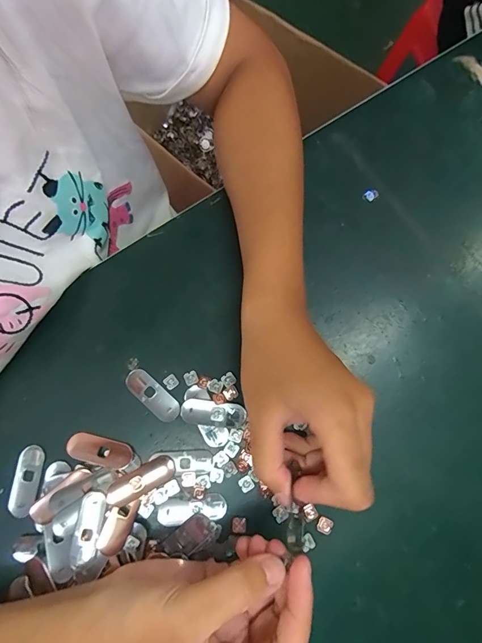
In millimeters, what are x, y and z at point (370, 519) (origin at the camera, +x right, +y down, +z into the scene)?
(95, 145, 271)

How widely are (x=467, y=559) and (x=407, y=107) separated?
0.380 metres

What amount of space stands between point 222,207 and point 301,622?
0.290 m

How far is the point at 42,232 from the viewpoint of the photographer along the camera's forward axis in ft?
0.885

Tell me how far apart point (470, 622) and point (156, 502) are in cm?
23.4

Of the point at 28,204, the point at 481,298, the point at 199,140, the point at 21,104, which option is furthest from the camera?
the point at 199,140

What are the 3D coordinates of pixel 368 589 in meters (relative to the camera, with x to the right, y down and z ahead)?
(0.090, 0.190, 0.262)

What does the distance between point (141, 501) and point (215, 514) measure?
5.5cm

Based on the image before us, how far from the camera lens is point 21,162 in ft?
0.752

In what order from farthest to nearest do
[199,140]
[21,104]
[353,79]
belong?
[199,140] → [353,79] → [21,104]

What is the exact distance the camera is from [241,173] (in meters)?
0.267

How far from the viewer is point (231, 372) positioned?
0.955ft

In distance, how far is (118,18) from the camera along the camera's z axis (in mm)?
231

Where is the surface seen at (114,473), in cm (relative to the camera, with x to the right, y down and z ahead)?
(-9.3, 11.3, 27.4)

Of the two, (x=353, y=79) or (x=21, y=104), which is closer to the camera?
(x=21, y=104)

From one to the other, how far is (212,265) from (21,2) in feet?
0.645

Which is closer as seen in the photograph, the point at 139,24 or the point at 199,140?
the point at 139,24

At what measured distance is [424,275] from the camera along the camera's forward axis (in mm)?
312

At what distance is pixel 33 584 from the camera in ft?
0.852

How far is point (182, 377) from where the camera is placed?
29.2 cm

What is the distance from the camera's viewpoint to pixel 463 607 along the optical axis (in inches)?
10.18

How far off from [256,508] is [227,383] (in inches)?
3.68

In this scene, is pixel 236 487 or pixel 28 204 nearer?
pixel 28 204
